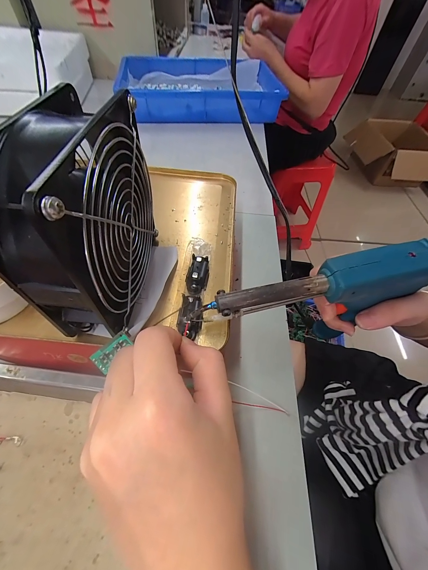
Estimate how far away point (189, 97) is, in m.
0.532
